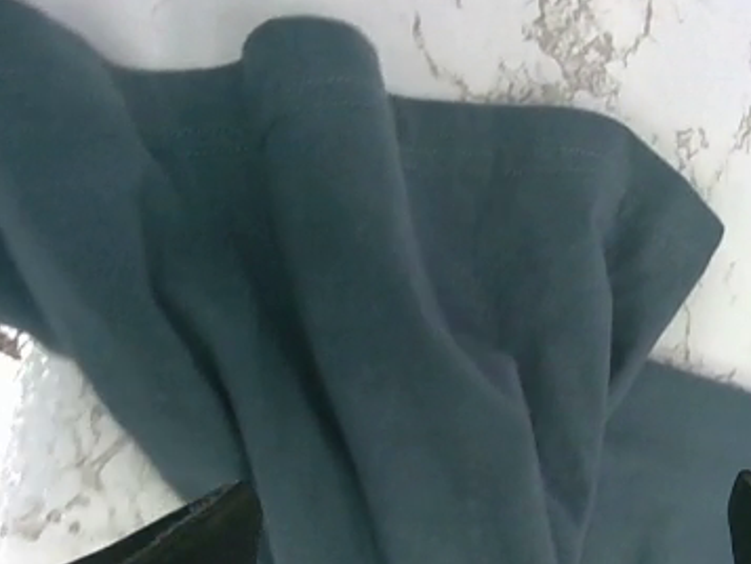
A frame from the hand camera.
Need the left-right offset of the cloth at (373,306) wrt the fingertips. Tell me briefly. From here, 2.7 centimeters left.
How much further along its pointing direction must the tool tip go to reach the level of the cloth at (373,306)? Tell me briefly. Roughly 5.7 centimeters ahead of the tips.
